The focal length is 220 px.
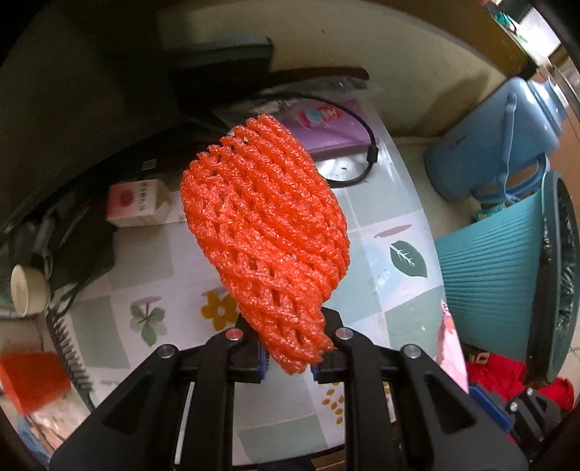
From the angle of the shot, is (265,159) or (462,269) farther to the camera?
(462,269)

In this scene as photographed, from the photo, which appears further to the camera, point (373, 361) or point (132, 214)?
point (132, 214)

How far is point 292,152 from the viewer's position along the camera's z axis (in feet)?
0.316

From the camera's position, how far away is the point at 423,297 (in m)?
0.237

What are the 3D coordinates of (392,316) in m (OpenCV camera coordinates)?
(0.121, 0.094, 0.229)

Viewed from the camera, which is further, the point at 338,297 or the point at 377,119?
the point at 377,119

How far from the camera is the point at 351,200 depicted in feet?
0.823

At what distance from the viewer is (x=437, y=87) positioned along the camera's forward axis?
30.4 centimetres

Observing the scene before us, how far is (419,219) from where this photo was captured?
0.251 metres

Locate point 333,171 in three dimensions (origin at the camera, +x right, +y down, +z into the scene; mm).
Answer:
(54, -77, 255)

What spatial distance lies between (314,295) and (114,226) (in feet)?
0.859

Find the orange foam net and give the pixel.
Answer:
(266, 232)

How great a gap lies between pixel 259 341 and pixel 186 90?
0.190 metres

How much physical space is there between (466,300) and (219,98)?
39.7 centimetres

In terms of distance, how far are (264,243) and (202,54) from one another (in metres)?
0.167

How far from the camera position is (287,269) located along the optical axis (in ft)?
0.272

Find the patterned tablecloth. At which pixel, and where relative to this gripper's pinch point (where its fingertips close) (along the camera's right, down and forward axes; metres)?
(385,267), offset (0.112, 0.002, 0.109)

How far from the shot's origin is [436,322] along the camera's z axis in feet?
0.756

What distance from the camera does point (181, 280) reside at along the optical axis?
0.216m
